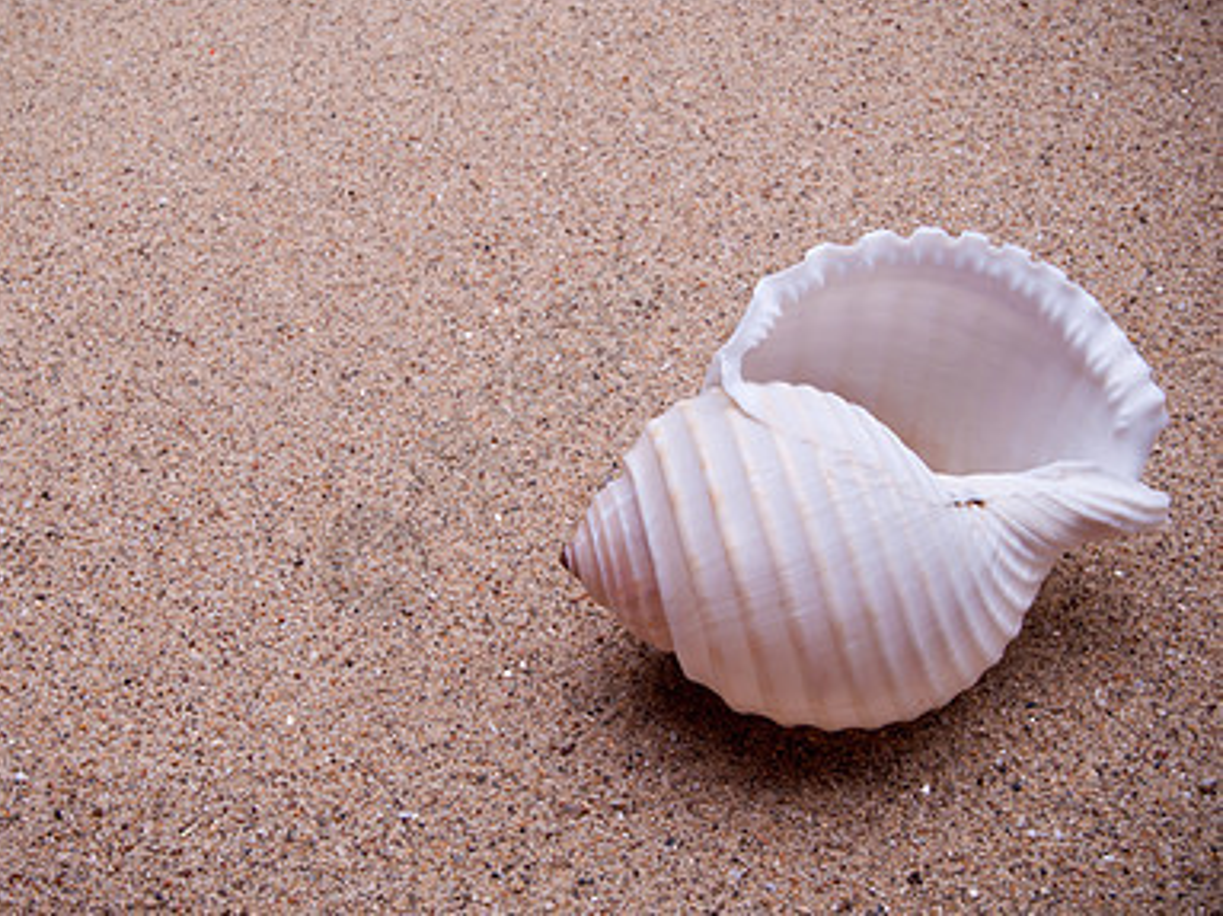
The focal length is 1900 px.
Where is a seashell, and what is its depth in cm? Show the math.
Position in the image: (876, 480)
Edge pixels: (640, 633), (1112, 327)
Size in pixels = sqrt((1112 - 640)^2 + (633 - 327)^2) = 563 px
Real size ≈ 8.2 cm
Depth = focal length * real size / size in pixels = 1900 * 8.2 / 563 = 27.7 cm
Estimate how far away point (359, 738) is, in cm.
29.5
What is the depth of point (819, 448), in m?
0.27
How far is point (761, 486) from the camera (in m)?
0.27
